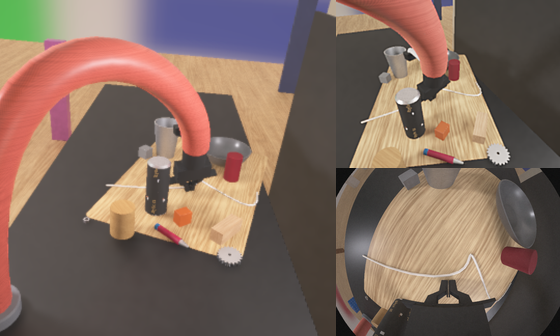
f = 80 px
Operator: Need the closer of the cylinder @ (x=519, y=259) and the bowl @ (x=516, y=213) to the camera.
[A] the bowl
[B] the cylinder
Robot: B
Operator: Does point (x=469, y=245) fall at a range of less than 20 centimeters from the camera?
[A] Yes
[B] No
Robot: A
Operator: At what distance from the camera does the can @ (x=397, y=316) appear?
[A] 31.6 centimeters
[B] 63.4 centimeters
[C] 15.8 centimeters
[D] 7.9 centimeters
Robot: D
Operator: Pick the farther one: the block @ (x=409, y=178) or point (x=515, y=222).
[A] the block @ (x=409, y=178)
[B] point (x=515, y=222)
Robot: B
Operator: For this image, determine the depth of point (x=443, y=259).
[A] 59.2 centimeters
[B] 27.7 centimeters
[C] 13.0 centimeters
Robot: C
